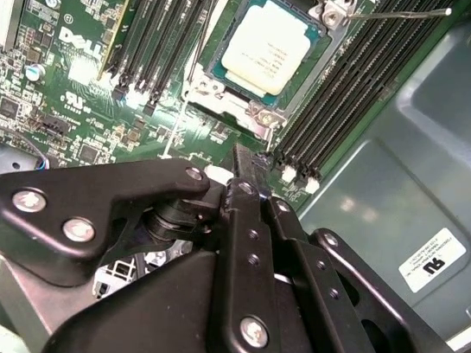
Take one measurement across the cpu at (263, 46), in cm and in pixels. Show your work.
True size ≈ 4.4 cm
Edges: (236, 28), (296, 69)
Size in pixels = √((296 - 236)² + (69 - 28)²) = 73 px
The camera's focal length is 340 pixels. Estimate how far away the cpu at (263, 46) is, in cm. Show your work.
Depth = focal length × true size / size in pixels = 340 × 4.4 / 73 = 20.5 cm
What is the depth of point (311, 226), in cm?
25.4
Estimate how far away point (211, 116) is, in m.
0.233
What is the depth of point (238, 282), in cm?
7.3
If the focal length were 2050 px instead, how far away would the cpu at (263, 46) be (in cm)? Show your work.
Depth = focal length × true size / size in pixels = 2050 × 4.4 / 73 = 123.6 cm
